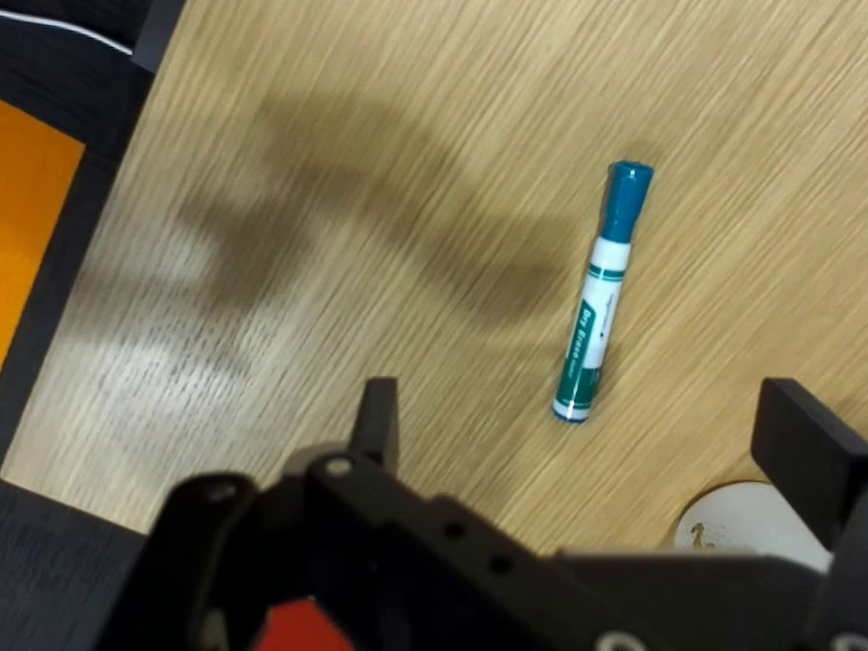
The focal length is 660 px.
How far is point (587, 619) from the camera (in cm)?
7.3
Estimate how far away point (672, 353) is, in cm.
34.2
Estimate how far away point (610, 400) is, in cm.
35.2
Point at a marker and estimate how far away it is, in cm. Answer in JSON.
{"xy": [631, 177], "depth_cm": 28.7}
